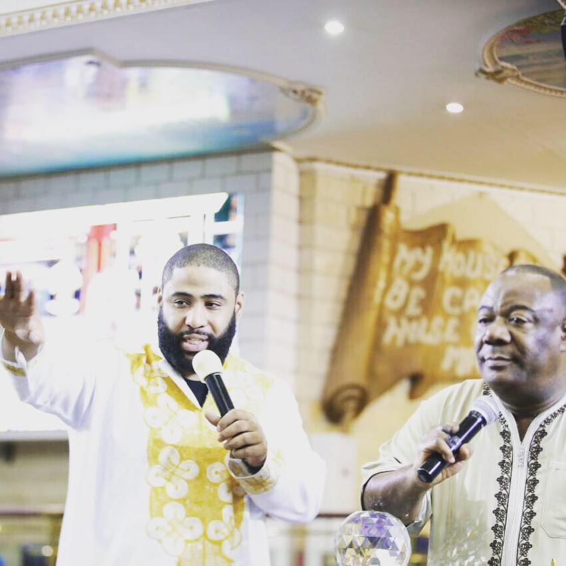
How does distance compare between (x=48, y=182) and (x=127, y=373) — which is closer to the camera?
(x=127, y=373)

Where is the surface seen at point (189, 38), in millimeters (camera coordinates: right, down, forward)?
(-530, -1389, 5688)

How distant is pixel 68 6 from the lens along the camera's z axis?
5543 millimetres

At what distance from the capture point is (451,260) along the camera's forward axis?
24.8 ft

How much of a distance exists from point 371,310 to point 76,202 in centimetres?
255

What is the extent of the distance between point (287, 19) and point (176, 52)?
0.82 meters

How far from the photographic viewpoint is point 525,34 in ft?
17.9

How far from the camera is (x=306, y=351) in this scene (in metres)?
7.42

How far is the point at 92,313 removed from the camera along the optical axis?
7.59 meters

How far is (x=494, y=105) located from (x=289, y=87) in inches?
52.3

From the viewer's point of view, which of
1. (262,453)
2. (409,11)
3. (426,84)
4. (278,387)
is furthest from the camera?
(426,84)

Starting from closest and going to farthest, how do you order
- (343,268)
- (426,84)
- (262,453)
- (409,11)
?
(262,453)
(409,11)
(426,84)
(343,268)

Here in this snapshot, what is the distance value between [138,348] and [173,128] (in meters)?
4.86

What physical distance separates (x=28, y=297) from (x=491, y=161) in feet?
19.1

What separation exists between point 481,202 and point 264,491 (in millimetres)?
5889

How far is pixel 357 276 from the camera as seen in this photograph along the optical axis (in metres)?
7.45

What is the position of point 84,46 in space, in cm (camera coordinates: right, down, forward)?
(-116, -139, 589)

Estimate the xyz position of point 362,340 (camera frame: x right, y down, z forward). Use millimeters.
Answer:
(585, 424, 7387)

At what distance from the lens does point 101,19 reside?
551cm

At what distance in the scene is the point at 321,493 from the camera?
93.8 inches

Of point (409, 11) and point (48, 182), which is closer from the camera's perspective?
point (409, 11)

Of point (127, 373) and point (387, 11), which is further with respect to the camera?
point (387, 11)

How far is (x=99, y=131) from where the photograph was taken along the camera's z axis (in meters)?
7.28
